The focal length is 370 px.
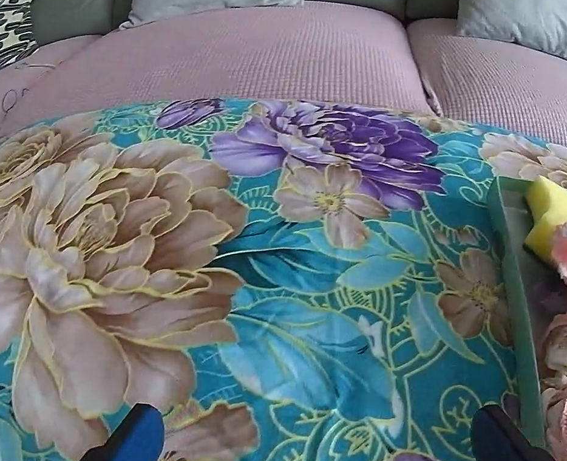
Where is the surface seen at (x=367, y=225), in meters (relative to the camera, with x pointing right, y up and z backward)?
(0.060, 0.005, -0.262)

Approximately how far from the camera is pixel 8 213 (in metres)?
0.300

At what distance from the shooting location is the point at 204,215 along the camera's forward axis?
277 mm

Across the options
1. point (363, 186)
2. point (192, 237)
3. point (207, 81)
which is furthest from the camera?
point (207, 81)

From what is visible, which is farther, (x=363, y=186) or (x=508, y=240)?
(x=363, y=186)

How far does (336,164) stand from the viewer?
30.7 cm

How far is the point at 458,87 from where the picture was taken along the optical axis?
461 mm

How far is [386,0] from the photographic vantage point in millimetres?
766

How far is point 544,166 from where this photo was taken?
0.308m

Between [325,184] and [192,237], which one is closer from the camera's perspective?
[192,237]

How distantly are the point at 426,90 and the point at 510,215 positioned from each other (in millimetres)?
300

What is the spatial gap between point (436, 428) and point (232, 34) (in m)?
0.605

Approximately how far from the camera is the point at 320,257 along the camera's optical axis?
0.244 meters

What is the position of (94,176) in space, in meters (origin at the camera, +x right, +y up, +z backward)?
(-0.179, 0.058, -0.321)

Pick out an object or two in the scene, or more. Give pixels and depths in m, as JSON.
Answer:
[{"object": "tray", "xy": [513, 273], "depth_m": 0.200}, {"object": "floral blanket", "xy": [194, 280], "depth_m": 0.236}, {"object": "yellow sponge", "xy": [552, 215], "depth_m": 0.195}]

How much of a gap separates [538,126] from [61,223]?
0.545 meters

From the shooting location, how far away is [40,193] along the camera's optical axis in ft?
1.029

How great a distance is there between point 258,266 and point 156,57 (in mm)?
463
